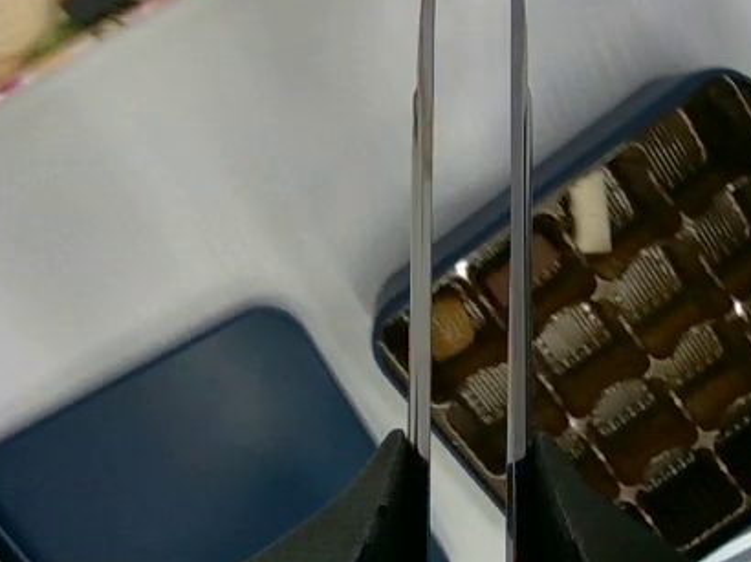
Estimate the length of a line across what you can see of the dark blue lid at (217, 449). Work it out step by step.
Real size ≈ 18.5 cm
Endpoints: (8, 561), (338, 385)
Size in the image = √((338 − 8)² + (561 − 385)²) = 374 px
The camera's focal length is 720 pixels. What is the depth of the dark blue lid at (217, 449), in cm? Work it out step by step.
Depth = focal length × real size ÷ size in the image = 720 × 18.5 ÷ 374 = 35.6 cm
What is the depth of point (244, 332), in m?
0.329
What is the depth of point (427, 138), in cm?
31.3
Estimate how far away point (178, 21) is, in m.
0.289
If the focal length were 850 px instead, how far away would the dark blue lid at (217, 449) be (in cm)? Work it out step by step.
Depth = focal length × real size ÷ size in the image = 850 × 18.5 ÷ 374 = 42.0 cm
